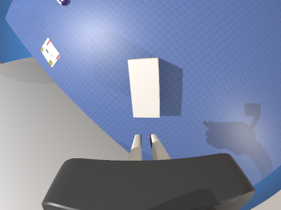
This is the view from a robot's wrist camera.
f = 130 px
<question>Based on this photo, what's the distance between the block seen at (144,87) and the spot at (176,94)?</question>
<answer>It's about 4.5 inches.</answer>
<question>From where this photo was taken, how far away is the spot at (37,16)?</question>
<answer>Maybe 9.8 inches.</answer>
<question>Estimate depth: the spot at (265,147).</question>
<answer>Estimated at 12.3 inches.</answer>
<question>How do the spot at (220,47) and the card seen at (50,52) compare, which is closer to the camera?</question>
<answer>The spot at (220,47) is in front.</answer>
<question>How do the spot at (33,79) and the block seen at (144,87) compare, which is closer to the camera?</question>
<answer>The block seen at (144,87), I think.</answer>
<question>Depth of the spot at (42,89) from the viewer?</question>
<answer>24.0 inches or so.</answer>
